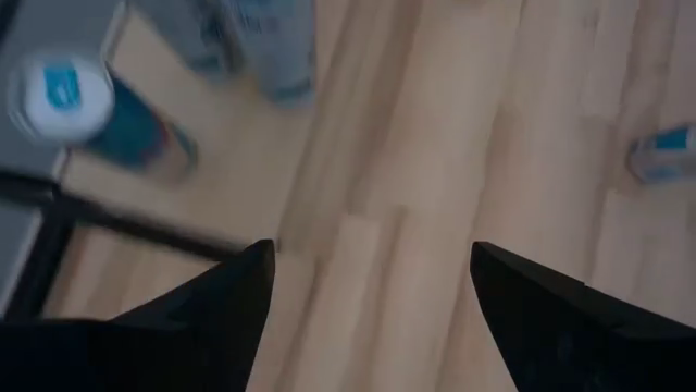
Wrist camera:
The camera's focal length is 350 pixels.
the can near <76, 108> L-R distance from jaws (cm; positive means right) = -15.3
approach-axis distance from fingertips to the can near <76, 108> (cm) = 9.0
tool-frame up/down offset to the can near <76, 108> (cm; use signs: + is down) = -3.8
